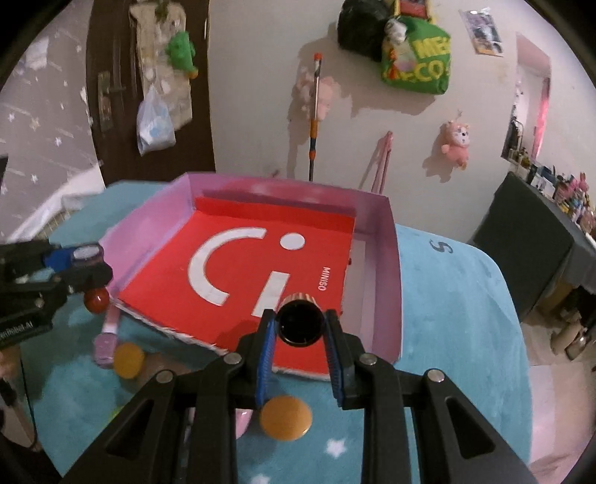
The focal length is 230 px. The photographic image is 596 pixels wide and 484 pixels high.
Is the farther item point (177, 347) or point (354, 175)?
point (354, 175)

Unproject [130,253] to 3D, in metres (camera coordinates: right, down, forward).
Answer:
(-0.221, -0.006, 0.241)

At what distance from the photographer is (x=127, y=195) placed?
0.427 m

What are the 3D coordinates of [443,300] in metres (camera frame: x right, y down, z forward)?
(0.177, 0.052, 0.235)

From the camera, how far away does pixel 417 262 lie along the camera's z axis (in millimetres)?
284

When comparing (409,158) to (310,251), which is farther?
(409,158)

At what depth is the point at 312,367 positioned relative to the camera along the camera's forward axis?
176 mm

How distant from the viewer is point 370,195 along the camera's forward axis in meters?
0.278

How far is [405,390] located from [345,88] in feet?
4.025

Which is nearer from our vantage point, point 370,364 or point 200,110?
point 370,364

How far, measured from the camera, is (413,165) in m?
1.051

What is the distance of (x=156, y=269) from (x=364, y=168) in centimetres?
117.0

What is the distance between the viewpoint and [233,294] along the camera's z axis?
0.777 ft

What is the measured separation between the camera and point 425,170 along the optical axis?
3.420 ft

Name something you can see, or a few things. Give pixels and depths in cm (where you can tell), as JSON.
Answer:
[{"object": "box", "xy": [387, 261]}, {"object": "small dark cylinder", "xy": [300, 322], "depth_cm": 11.6}, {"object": "dark cabinet", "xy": [522, 238]}]

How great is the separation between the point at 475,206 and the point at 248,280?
1.425m

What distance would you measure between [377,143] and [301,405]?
1214mm

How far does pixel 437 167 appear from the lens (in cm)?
100.7
